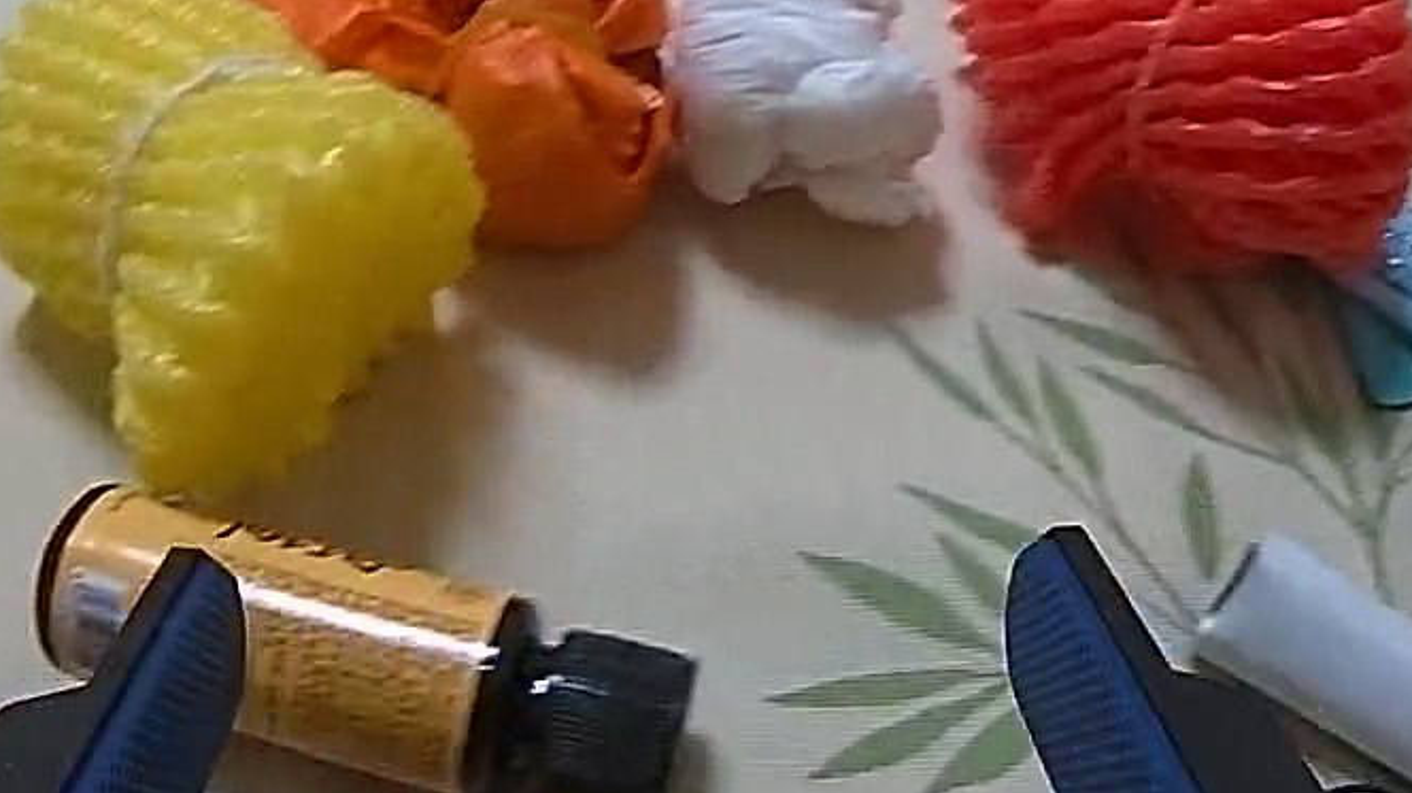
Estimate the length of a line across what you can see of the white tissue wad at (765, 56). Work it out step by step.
Actual size ≈ 3.7 cm
Opposite edges: (672, 42), (933, 81)
Size in the image = √((933 − 672)² + (81 − 42)²) = 264 px
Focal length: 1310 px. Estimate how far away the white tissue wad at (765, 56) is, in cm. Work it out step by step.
Distance from the camera = focal length × actual size / size in the image = 1310 × 3.7 / 264 = 18.4 cm
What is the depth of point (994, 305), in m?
0.184
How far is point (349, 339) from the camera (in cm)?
14.9
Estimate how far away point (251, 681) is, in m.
0.125
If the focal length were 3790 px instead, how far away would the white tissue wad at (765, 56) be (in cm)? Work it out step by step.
Distance from the camera = focal length × actual size / size in the image = 3790 × 3.7 / 264 = 53.1 cm
